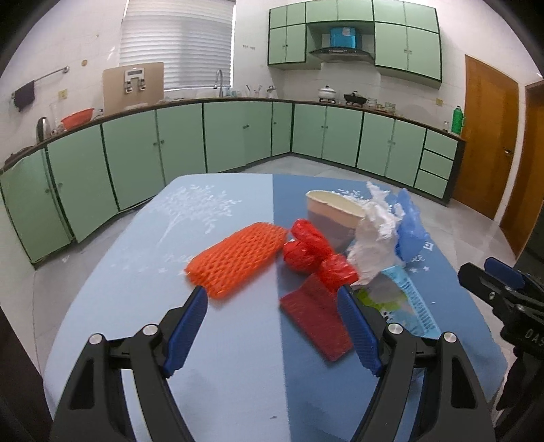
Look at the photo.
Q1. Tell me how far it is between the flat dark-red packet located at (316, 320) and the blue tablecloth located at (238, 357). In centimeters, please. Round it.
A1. 8 cm

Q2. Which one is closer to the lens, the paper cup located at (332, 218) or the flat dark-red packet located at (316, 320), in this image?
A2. the flat dark-red packet

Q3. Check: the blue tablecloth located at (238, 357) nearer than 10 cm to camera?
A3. no

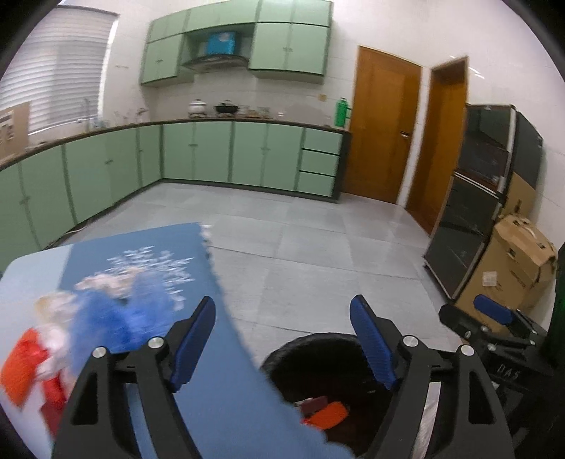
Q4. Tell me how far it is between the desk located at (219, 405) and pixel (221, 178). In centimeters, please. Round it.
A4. 231 cm

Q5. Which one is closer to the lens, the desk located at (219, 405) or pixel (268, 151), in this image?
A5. the desk located at (219, 405)

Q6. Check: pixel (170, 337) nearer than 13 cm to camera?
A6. yes

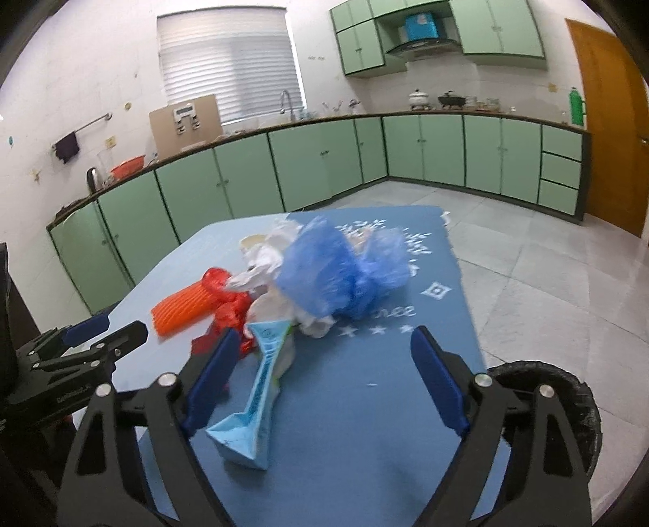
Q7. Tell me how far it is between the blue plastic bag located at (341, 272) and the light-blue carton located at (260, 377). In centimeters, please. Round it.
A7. 11 cm

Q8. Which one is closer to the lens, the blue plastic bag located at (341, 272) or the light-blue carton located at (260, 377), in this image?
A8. the light-blue carton

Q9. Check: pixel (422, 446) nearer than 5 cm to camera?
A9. no

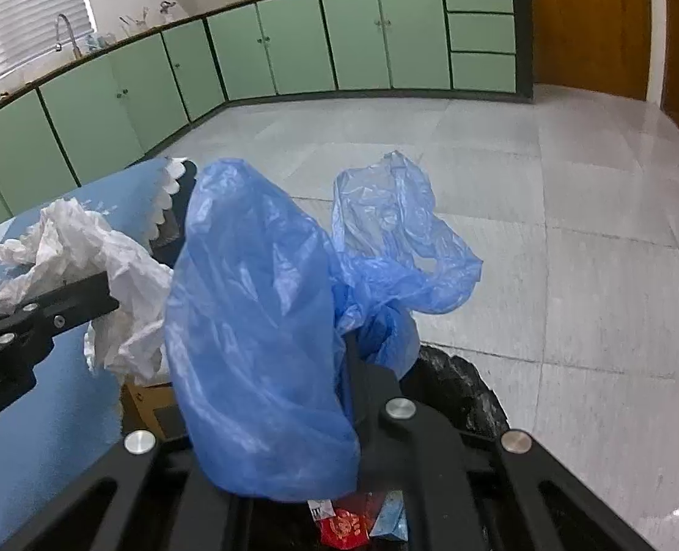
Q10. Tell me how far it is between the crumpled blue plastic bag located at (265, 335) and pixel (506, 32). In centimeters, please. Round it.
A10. 207 cm

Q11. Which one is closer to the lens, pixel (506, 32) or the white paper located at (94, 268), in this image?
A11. the white paper located at (94, 268)

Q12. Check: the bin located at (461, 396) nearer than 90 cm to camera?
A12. yes

